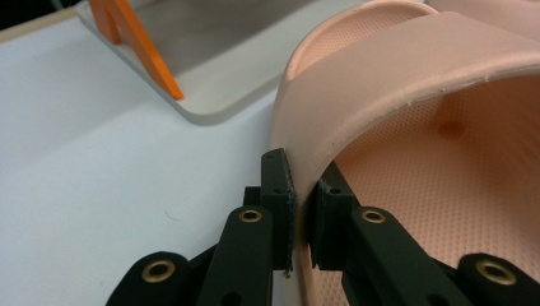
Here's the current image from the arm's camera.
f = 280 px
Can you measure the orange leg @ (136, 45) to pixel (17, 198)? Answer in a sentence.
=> They're about 122 millimeters apart.
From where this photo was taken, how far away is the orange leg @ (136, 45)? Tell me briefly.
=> Maybe 192 millimeters.
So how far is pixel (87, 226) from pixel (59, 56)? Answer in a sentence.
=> It's about 197 millimeters.
